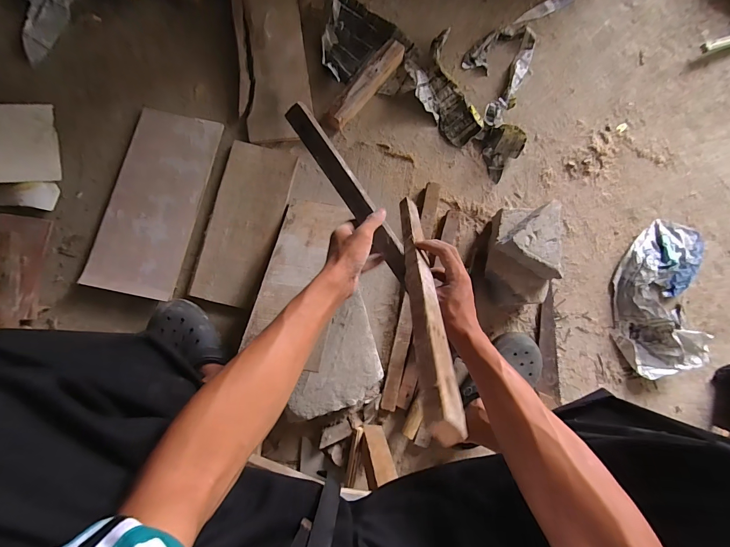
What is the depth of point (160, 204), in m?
0.690
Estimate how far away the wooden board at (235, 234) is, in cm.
71.7
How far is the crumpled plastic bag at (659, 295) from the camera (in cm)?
76.2
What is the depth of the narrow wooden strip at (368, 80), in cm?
76.9
